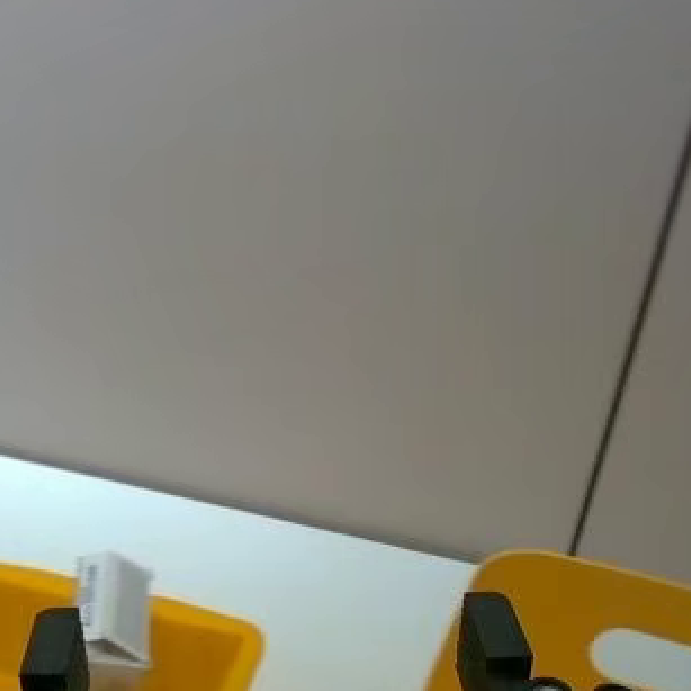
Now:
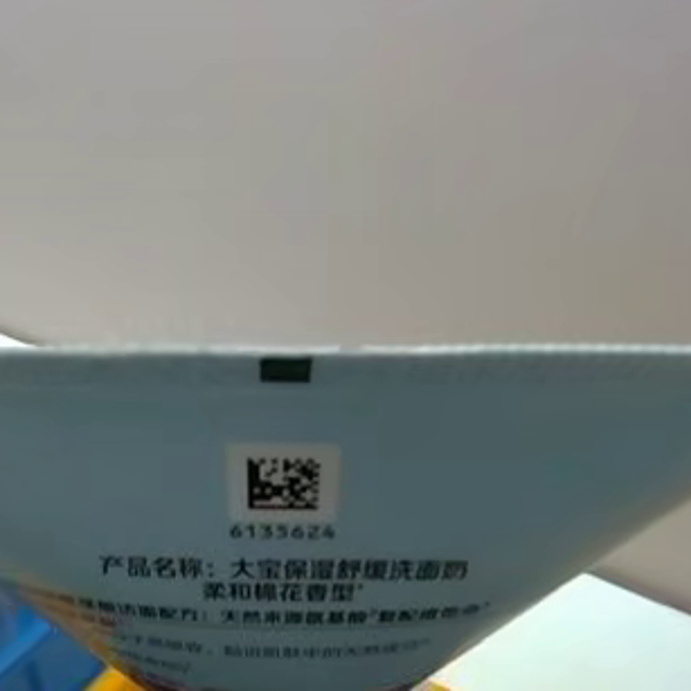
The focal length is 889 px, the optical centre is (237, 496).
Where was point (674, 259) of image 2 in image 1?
[307, 247]
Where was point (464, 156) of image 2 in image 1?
[137, 175]
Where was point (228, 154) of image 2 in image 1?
out of view
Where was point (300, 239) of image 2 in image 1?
[10, 258]
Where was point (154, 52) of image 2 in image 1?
out of view
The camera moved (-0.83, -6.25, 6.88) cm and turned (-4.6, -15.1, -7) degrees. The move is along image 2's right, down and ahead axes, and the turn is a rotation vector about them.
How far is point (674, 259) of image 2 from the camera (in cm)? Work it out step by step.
Match in image 1: (307, 247)
Lens distortion: small
With the camera's turn undone = (307, 247) rotated by (4.6, 15.1, 7) degrees = (597, 176)
Parallax in y = 176 - 259 = -83 px
Pixels from centre = 176 - 496 = -320 px
Depth = (focal length * move down - pixels from centre * move ahead) / parallax = (889 * (-6.25) - (-320) * 6.88) / (-83) = (-5556.25 - (-2201.6)) / (-83) = -3354.65 / (-83) = 40.4 cm
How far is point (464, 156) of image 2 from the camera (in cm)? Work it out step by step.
Match in image 1: (137, 175)
Lens distortion: small
With the camera's turn undone = (137, 175) rotated by (4.6, 15.1, 7) degrees = (419, 92)
Parallax in y = 92 - 156 = -64 px
Pixels from centre = 92 - 496 = -404 px
Depth = (focal length * move down - pixels from centre * move ahead) / parallax = (889 * (-6.25) - (-404) * 6.88) / (-64) = (-5556.25 - (-2779.52)) / (-64) = -2776.73 / (-64) = 43.4 cm
